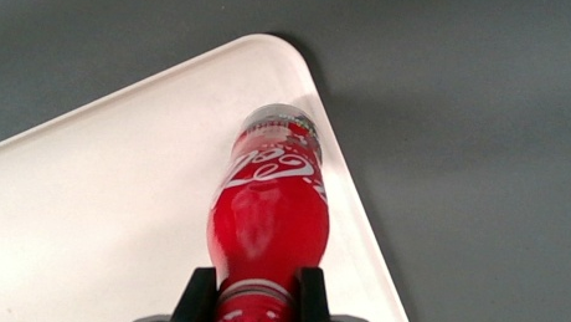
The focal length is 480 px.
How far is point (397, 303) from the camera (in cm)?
34.4
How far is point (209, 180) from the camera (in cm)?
34.4
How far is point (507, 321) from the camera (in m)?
0.344
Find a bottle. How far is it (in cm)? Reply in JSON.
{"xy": [268, 216], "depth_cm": 16.8}
